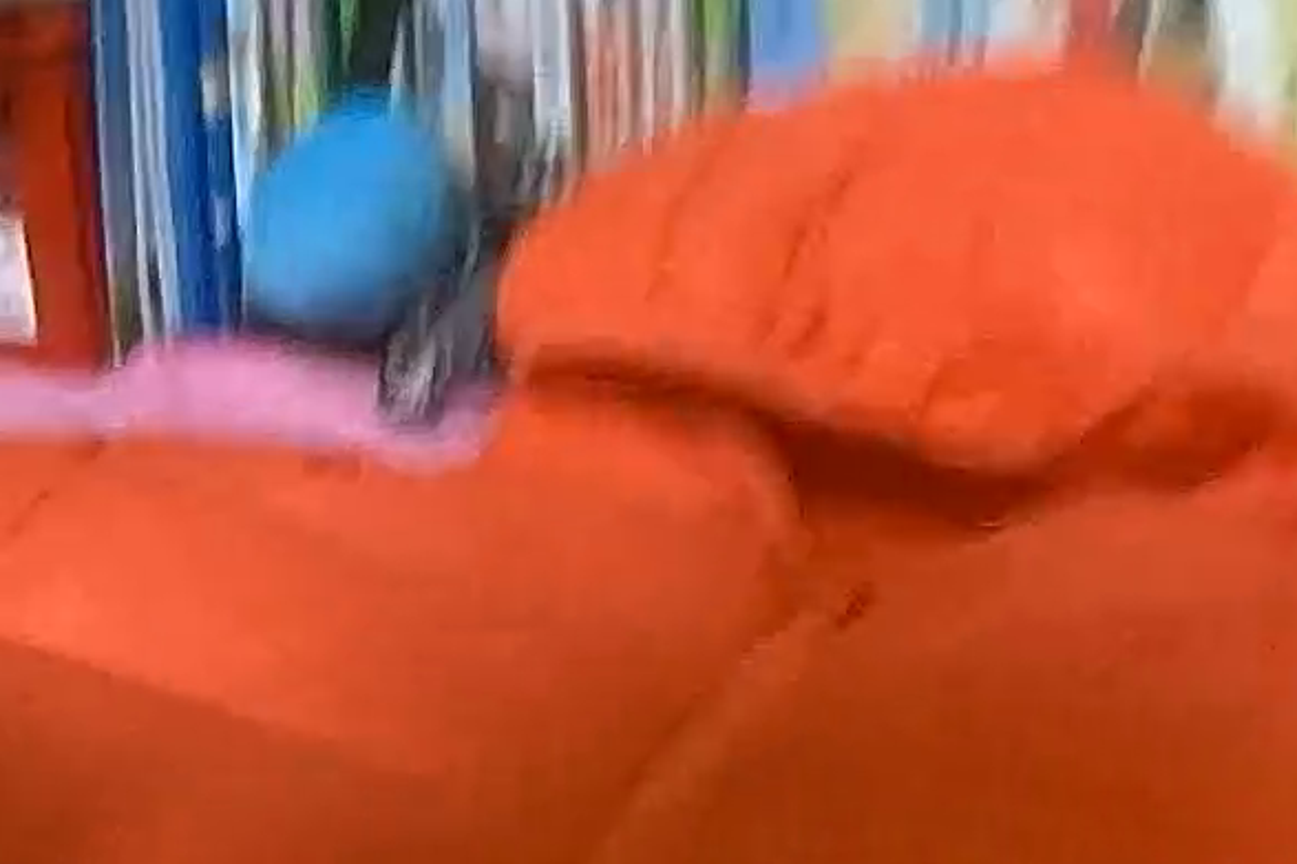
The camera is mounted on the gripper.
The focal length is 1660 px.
Query: Which way should I slide the picture under the crop box to centre the blue ball, right or left? Answer in JSON.
Result: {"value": "right"}
Query: To move the blue ball farther from the frame's centre, would a right or left pan of the camera help? Answer in JSON.
Result: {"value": "right"}
